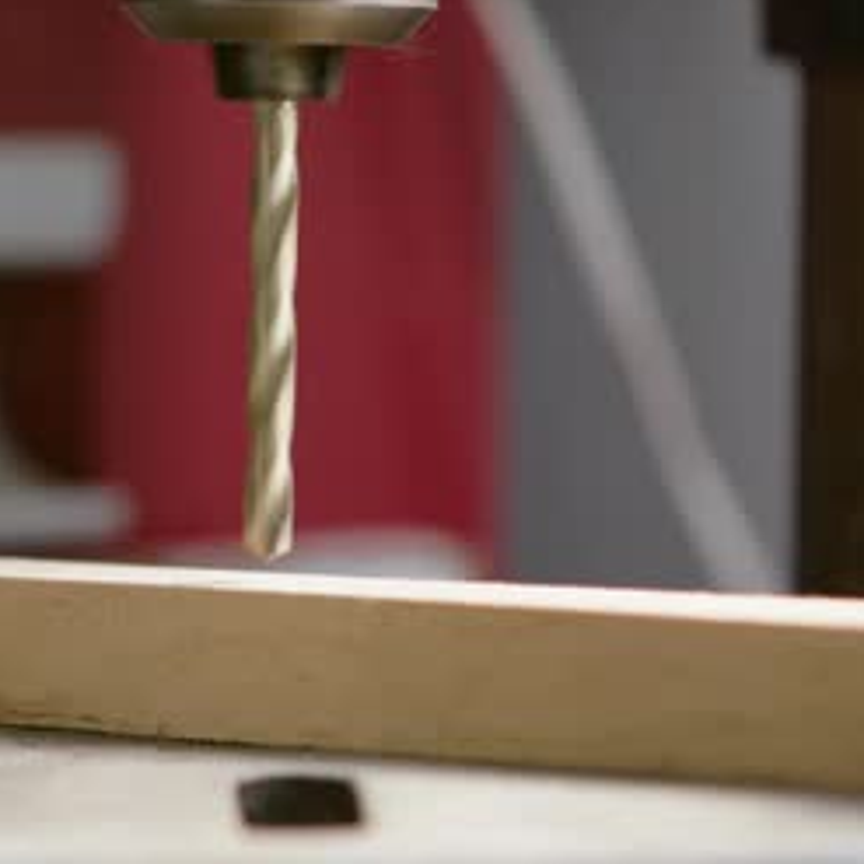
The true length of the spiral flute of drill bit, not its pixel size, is 83 mm.
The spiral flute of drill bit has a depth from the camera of 903 mm.
